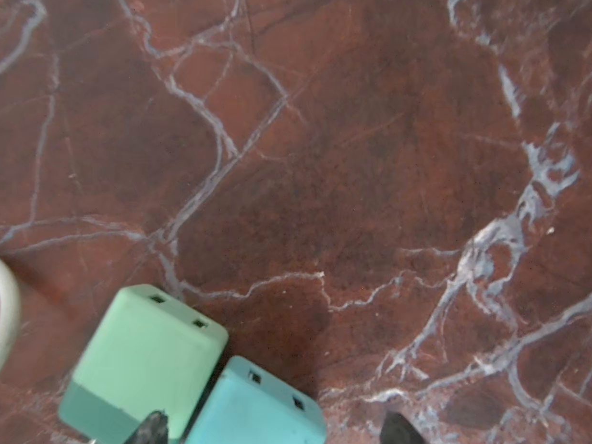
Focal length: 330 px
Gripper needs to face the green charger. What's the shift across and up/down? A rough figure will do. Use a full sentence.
Centering the claw on the green charger means moving it 0.04 m left and 0.01 m up.
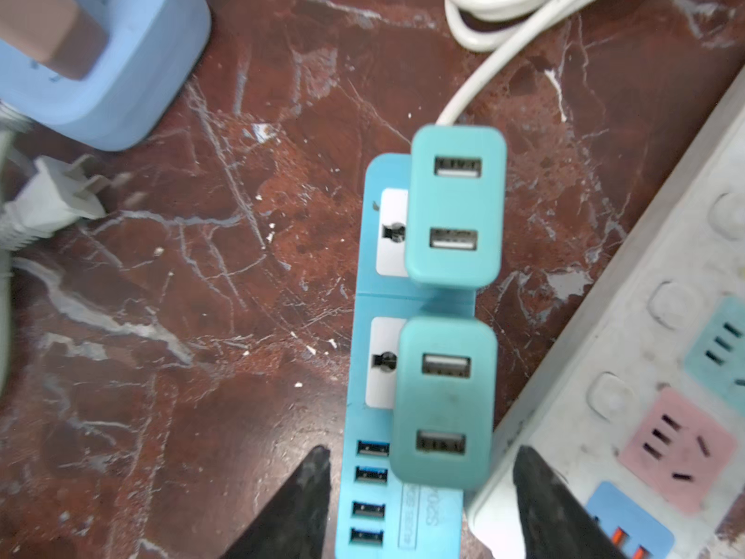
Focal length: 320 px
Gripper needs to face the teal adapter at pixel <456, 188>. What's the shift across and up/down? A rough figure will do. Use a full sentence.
Centering the claw on the teal adapter at pixel <456, 188> means moving it 0.01 m right and 0.07 m up.
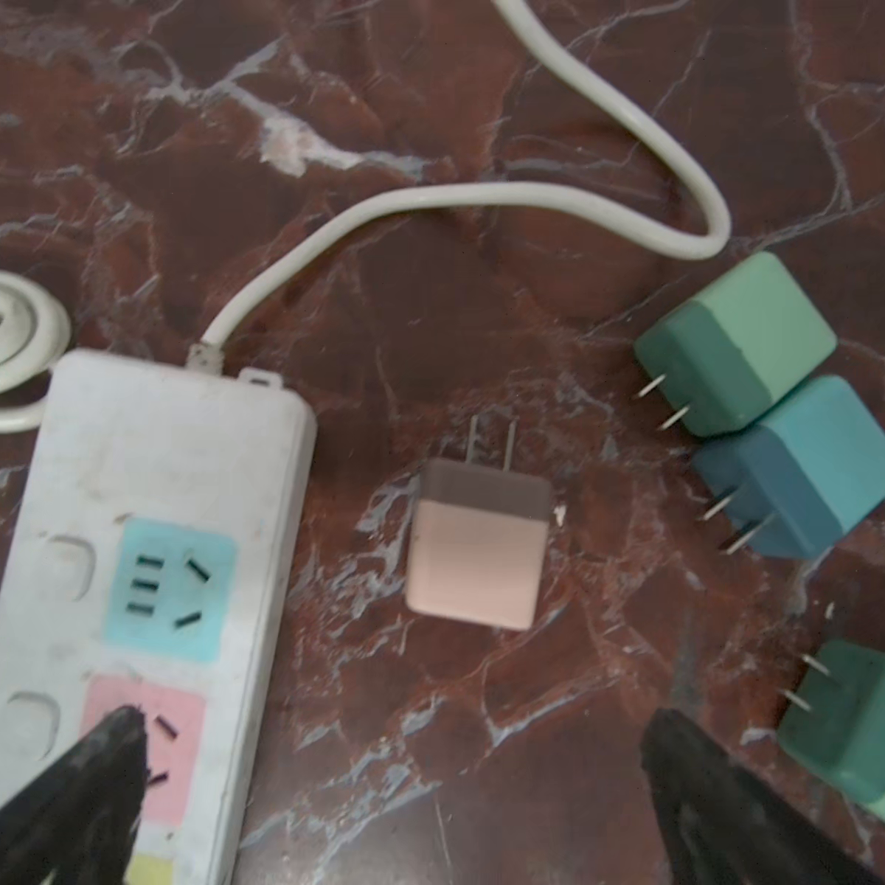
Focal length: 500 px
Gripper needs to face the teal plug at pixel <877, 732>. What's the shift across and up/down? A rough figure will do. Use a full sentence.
Centering the claw on the teal plug at pixel <877, 732> means moving it 0.15 m right and 0.05 m down.
